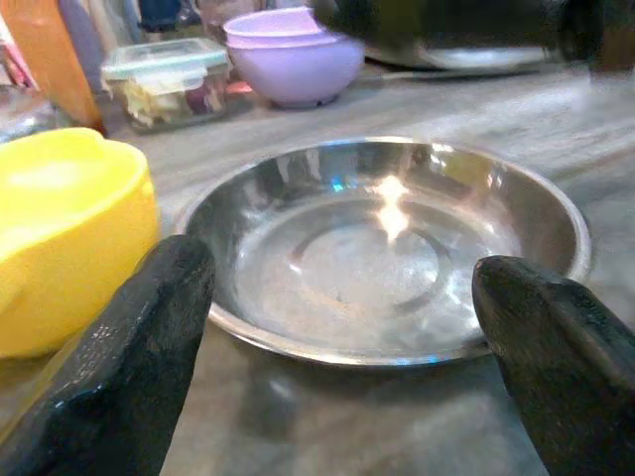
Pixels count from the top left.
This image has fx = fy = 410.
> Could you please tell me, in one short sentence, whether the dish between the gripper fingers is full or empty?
The dish is empty.
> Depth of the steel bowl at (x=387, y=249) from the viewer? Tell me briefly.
7 inches or so.
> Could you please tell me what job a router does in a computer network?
It forwards data between networks.
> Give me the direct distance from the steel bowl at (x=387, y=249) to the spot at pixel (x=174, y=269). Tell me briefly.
~5 inches
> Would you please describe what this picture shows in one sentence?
A shiny round metal dish sits on a grey surface between two dark gripper fingers, with a yellow container to the left and a purple bowl and a clear food container behind.
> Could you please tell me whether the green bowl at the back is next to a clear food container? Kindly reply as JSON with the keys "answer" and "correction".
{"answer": "yes", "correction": "The bowl beside the clear food container is purple, not green."}
